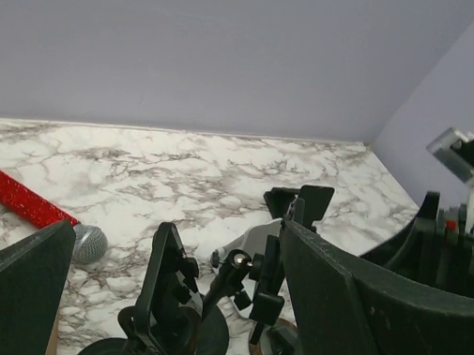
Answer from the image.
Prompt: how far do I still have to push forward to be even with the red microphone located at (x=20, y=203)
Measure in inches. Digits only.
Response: 8.8

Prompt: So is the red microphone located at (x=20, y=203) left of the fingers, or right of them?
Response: left

